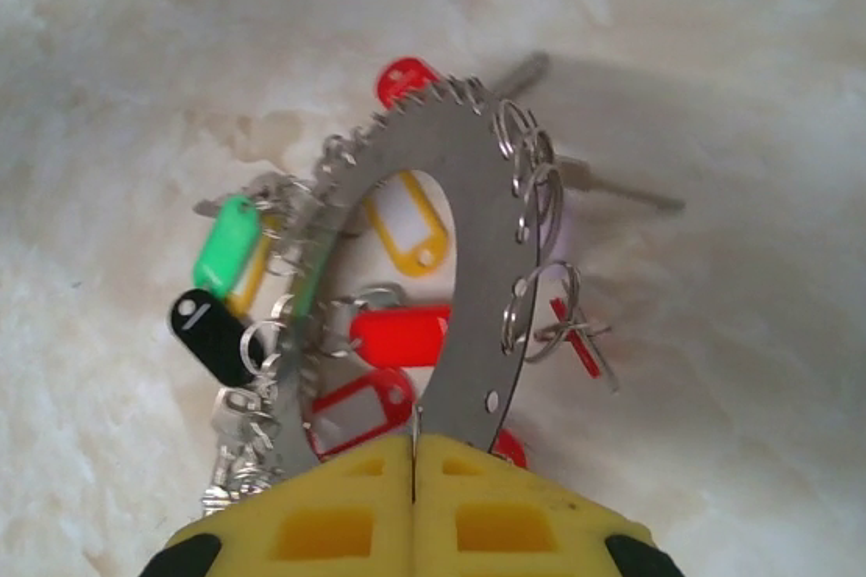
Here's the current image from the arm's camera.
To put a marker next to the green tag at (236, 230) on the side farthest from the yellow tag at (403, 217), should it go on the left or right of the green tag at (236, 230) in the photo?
Left
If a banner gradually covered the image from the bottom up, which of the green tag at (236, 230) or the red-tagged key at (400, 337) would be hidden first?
The red-tagged key
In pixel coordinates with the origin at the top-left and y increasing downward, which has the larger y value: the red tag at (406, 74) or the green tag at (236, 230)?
The green tag
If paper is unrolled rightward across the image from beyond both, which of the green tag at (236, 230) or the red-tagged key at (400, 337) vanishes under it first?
The green tag
